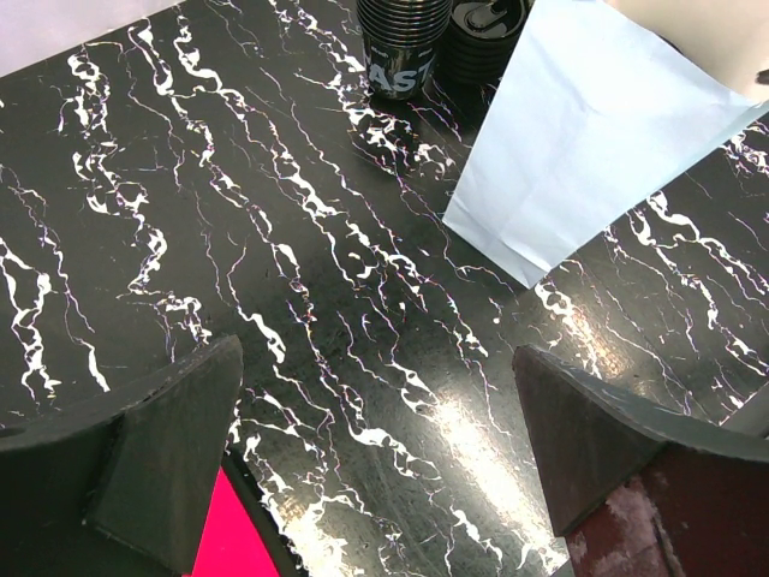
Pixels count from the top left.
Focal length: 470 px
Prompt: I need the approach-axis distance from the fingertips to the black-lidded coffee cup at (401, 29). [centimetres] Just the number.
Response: 35.6

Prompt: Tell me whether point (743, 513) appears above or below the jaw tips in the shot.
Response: below

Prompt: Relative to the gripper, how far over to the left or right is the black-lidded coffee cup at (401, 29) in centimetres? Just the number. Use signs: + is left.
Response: -1.3

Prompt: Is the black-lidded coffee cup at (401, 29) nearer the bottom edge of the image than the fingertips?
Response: no

